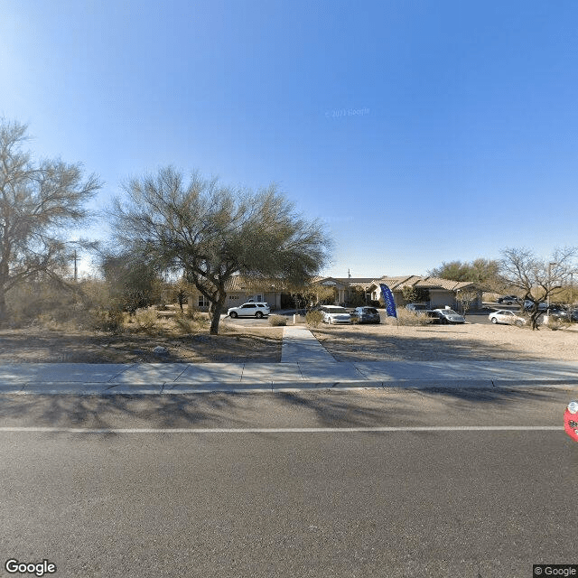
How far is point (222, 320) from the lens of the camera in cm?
3138

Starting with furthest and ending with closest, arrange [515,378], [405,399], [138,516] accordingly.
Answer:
[515,378] → [405,399] → [138,516]

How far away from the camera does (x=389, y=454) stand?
4090 mm

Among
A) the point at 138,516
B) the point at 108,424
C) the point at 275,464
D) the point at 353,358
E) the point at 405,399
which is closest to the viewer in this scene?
the point at 138,516

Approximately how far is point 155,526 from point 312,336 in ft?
47.5

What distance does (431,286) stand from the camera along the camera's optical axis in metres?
49.1

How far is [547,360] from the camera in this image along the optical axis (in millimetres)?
9922

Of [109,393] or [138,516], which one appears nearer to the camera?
[138,516]

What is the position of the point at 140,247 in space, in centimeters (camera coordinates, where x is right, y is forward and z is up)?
(-599, 1458, 166)

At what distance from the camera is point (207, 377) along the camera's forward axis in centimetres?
805

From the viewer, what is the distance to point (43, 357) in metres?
10.5

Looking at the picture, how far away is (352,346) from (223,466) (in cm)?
1039

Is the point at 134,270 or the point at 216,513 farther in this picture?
the point at 134,270

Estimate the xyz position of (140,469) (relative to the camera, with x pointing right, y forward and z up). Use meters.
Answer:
(-1.55, 3.77, -1.88)

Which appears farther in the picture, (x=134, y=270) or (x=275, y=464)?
(x=134, y=270)

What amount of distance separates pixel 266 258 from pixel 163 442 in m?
10.3

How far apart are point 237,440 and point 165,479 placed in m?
1.16

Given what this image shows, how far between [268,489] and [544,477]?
268 cm

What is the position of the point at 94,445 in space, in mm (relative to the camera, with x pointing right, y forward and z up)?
(-2354, 4375, -1896)

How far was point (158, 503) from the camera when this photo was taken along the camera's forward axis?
3.13 m

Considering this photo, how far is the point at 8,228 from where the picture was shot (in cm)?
1656

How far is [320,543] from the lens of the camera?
2623mm

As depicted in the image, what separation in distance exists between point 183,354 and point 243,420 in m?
6.39
